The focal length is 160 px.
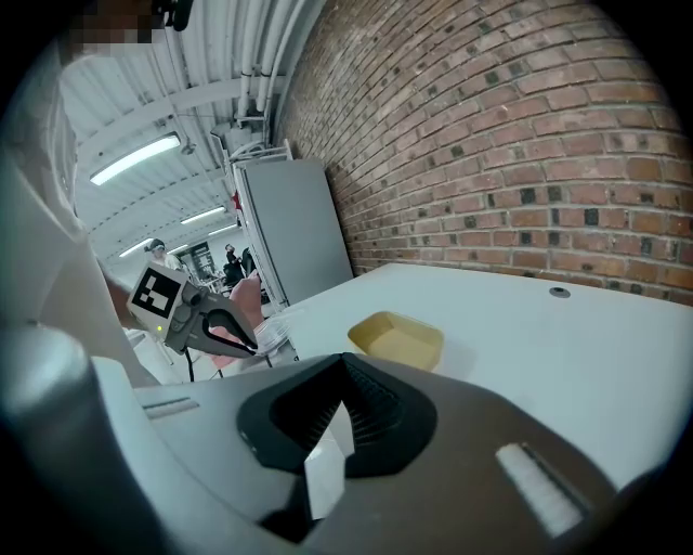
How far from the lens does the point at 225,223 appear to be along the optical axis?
410.2 cm

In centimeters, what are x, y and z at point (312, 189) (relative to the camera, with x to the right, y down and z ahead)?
(-22.0, -54.2, 95.5)

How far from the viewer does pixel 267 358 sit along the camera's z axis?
1.228m

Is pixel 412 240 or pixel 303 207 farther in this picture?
pixel 303 207

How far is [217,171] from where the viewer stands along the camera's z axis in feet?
7.692

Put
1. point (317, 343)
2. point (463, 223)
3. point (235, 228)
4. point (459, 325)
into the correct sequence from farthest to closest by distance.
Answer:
point (235, 228), point (463, 223), point (317, 343), point (459, 325)

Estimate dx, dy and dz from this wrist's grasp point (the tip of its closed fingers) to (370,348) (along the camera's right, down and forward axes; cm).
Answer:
(5.4, 9.3, 20.0)

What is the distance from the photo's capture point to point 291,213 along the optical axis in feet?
2.971

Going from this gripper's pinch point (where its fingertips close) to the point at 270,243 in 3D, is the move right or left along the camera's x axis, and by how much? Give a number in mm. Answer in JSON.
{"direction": "left", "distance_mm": 423}

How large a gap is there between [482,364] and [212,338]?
41.0 cm

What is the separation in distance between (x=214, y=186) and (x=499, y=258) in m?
4.949

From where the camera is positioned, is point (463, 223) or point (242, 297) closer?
point (463, 223)

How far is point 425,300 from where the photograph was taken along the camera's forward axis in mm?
422

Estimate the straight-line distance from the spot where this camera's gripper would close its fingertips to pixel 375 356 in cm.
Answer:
21.3

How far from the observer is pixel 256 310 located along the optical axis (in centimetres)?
120.9

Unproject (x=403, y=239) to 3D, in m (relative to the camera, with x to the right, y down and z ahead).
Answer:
(0.263, -0.168, 0.734)

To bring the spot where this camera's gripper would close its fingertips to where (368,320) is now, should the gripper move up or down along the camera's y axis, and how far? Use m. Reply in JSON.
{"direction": "down", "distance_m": 0.045}

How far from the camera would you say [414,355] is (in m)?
0.261

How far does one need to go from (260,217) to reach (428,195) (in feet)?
2.719

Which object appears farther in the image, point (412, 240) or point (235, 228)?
point (235, 228)

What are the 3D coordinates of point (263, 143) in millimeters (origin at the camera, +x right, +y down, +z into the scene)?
(-801, -1261, 1221)

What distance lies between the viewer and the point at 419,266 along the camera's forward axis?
691 millimetres

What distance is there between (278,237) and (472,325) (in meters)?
0.936

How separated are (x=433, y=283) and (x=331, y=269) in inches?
27.47

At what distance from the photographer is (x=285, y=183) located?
865 mm

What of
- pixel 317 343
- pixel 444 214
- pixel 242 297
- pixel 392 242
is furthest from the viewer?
pixel 242 297

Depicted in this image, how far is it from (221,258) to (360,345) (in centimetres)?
531.7
